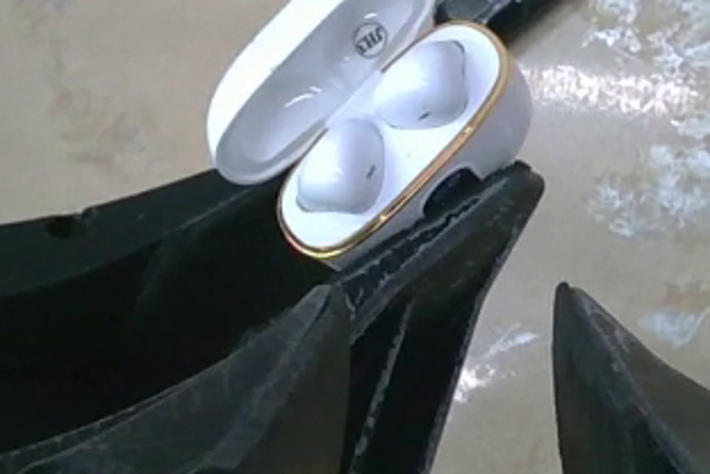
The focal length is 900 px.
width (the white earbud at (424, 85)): 1.6 centimeters
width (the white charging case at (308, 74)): 4.8 centimeters
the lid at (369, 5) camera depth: 16.0 centimeters
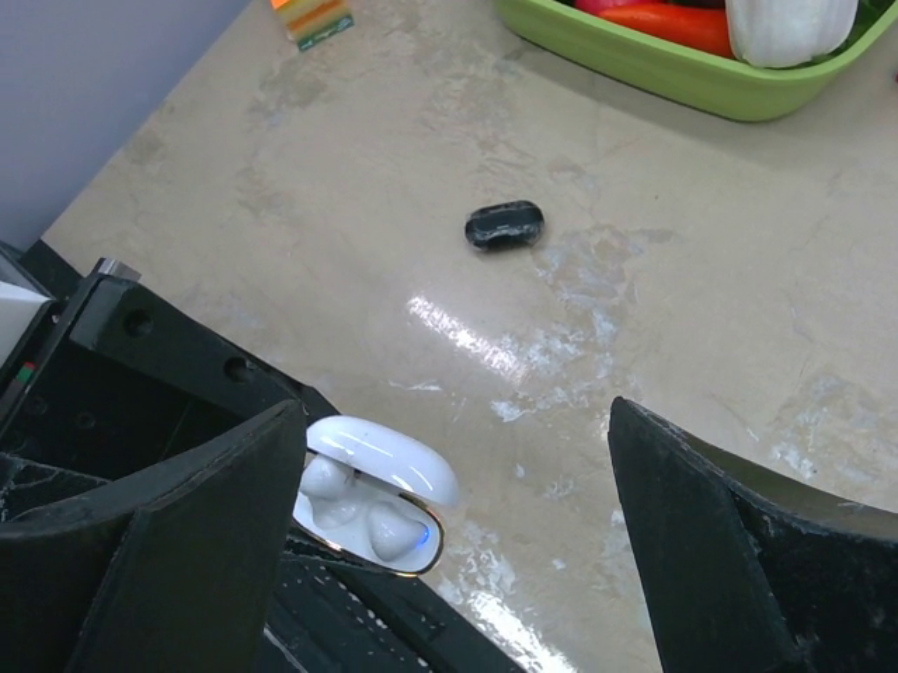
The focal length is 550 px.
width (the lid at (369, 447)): 1.5 centimeters
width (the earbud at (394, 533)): 1.7 centimeters
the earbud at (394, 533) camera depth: 16.3 centimeters
